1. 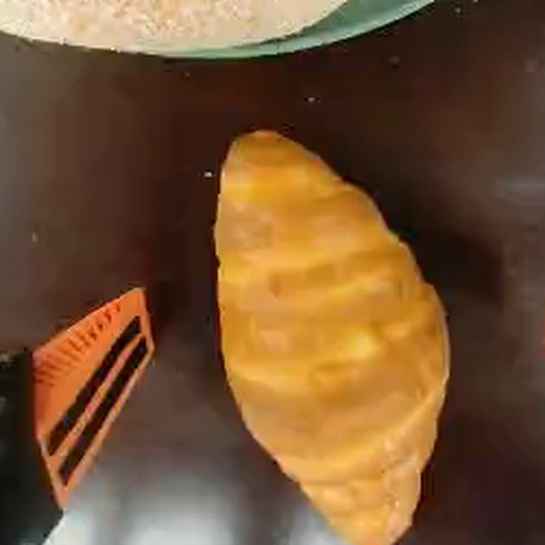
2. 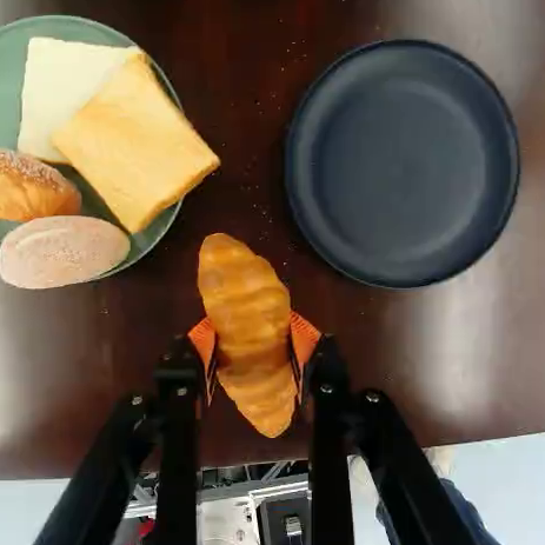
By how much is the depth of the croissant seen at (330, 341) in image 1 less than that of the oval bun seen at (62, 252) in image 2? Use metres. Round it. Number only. 0.10
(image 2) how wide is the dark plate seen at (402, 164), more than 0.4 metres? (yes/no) No.
